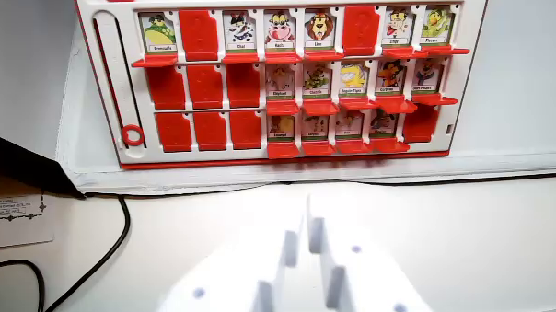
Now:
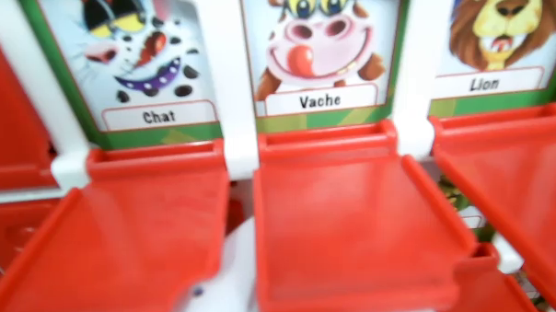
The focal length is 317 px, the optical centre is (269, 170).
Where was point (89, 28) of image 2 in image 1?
[231, 23]
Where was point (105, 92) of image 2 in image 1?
[230, 38]
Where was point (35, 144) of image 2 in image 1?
[215, 47]
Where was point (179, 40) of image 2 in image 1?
[249, 28]
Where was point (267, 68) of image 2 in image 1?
[267, 35]
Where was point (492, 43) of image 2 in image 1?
[317, 34]
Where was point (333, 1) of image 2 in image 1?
[282, 22]
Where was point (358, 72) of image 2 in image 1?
[288, 38]
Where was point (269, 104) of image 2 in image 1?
[267, 45]
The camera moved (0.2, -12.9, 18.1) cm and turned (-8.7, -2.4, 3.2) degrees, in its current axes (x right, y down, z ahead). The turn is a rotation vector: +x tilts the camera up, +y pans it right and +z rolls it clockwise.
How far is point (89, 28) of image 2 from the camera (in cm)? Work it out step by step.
Match in image 1: (231, 23)
Lens distortion: small
With the camera's turn undone = (231, 23) rotated by (8.7, 2.4, -3.2) degrees = (231, -37)
Shift in x = 231 - 89 = 142 px
Pixels from centre = 231 - 269 = -38 px
Depth = (focal length * move right - pixels from centre * move ahead) / shift = (317 * 0.2 - (-38) * 18.1) / 142 = (63.4 - (-687.8)) / 142 = 751.2 / 142 = 5.3 cm
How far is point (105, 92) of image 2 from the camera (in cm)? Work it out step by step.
Match in image 1: (230, 38)
Lens distortion: small
With the camera's turn undone = (230, 38) rotated by (8.7, 2.4, -3.2) degrees = (232, -20)
Shift in x = 232 - 105 = 127 px
Pixels from centre = 232 - 269 = -37 px
Depth = (focal length * move right - pixels from centre * move ahead) / shift = (317 * 0.2 - (-37) * 18.1) / 127 = (63.4 - (-669.7)) / 127 = 733.1 / 127 = 5.8 cm
